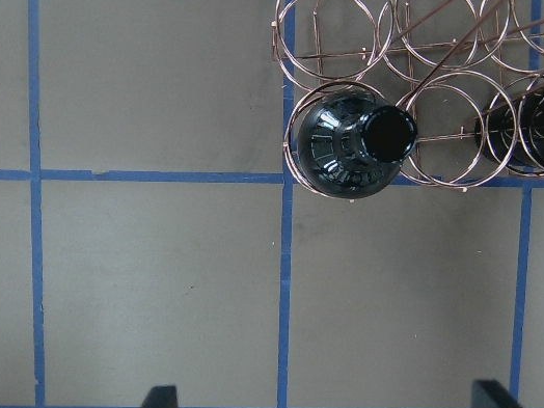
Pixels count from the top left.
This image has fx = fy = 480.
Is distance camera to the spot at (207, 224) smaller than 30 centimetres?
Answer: No.
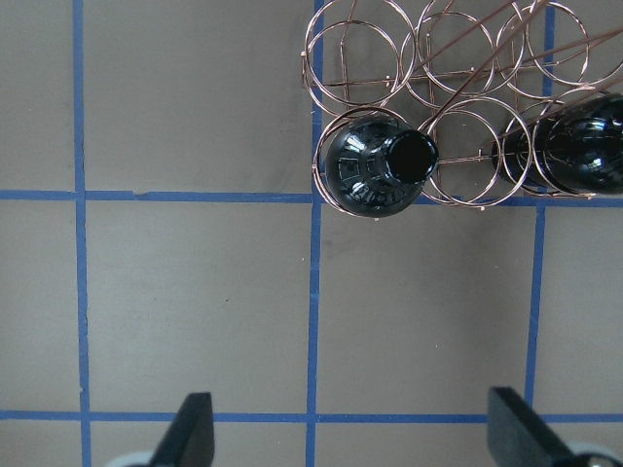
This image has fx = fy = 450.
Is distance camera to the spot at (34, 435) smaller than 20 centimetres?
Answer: No.
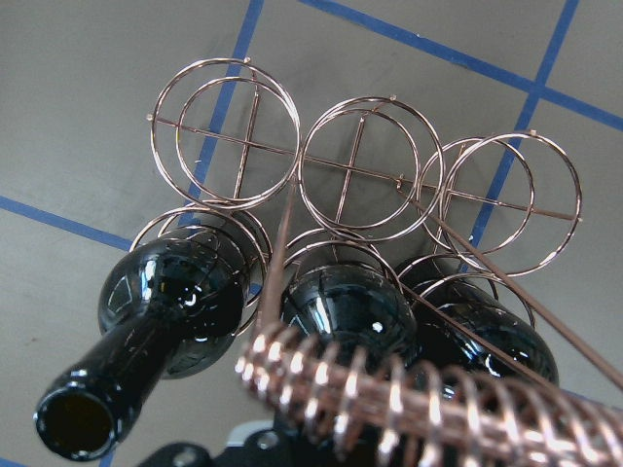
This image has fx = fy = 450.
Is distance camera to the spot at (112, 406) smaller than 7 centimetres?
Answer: No.
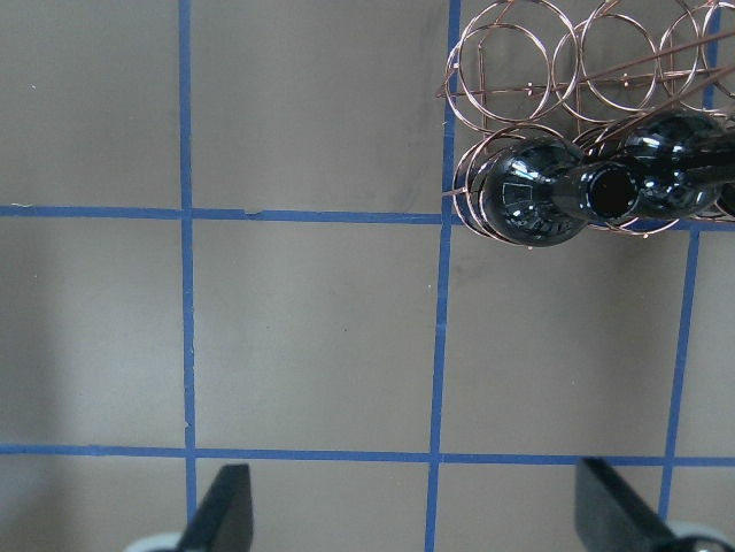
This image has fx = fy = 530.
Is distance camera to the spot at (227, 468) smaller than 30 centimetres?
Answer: Yes.
